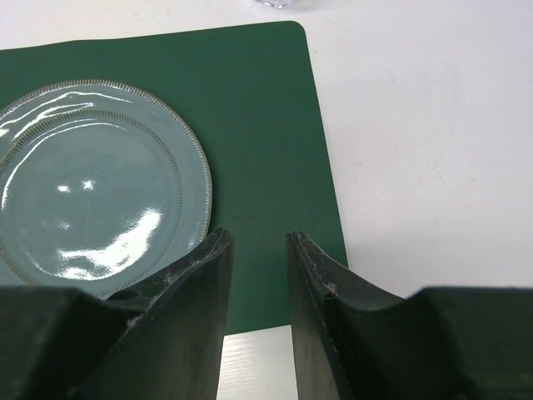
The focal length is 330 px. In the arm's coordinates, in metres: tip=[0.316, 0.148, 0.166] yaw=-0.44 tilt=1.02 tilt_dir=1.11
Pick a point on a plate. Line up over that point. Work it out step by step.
Plate: pixel (106, 177)
Going straight down, the gripper lands at: (253, 242)
Offset right in the picture: about -0.136 m
Offset up in the picture: about 0.058 m
Picture right, in the arm's axes = (cos(yaw), sin(yaw)) = (cos(-0.44), sin(-0.44)) = (0.905, -0.426)
Picture up, in the arm's axes = (-sin(yaw), cos(yaw)) = (0.426, 0.905)
Move = offset right * picture right + offset up * picture up = -0.136 * (0.905, -0.426) + 0.058 * (0.426, 0.905) = (-0.098, 0.110) m
Goal = tip + move = (0.316, 0.148) + (-0.098, 0.110) = (0.218, 0.258) m
Length of the move = sqrt((-0.098)^2 + 0.110^2) = 0.147 m
Already lined up (within 0.02 m)? 0.147 >= 0.02, so no
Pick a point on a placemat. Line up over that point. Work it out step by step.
Placemat: pixel (239, 82)
Going straight down, the gripper lands at: (253, 242)
Offset right in the picture: about -0.016 m
Offset up in the picture: about 0.157 m
Picture right, in the arm's axes = (cos(yaw), sin(yaw)) = (cos(-0.44), sin(-0.44)) = (0.905, -0.426)
Picture up, in the arm's axes = (-sin(yaw), cos(yaw)) = (0.426, 0.905)
Move = offset right * picture right + offset up * picture up = -0.016 * (0.905, -0.426) + 0.157 * (0.426, 0.905) = (0.052, 0.149) m
Goal = tip + move = (0.316, 0.148) + (0.052, 0.149) = (0.368, 0.297) m
Length of the move = sqrt(0.052^2 + 0.149^2) = 0.158 m
Already lined up (within 0.02 m)? 0.158 >= 0.02, so no
